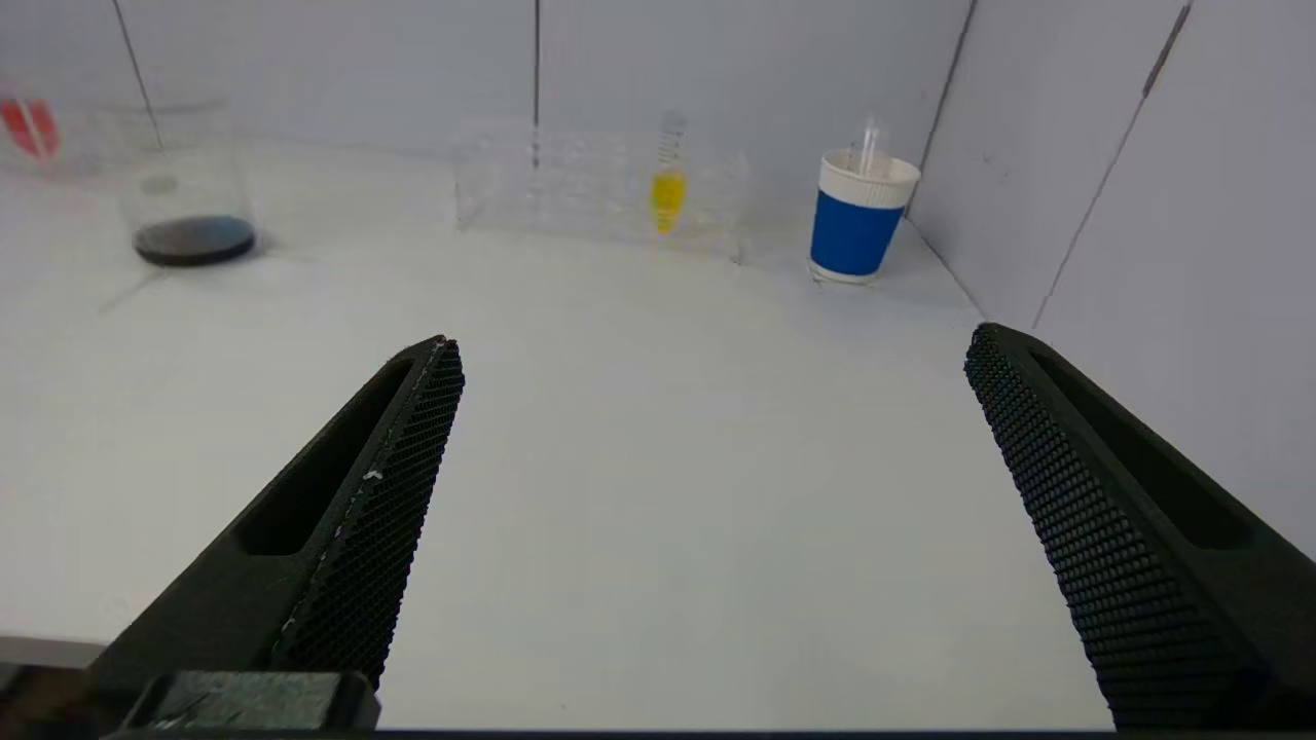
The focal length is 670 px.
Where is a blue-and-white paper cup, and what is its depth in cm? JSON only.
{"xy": [861, 201], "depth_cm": 50.6}
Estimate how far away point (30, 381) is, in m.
0.337
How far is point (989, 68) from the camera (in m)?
0.567
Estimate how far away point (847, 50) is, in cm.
63.3
